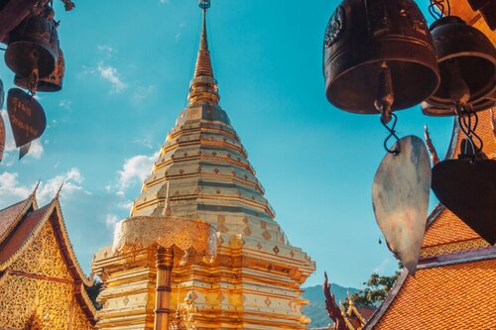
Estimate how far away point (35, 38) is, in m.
2.32
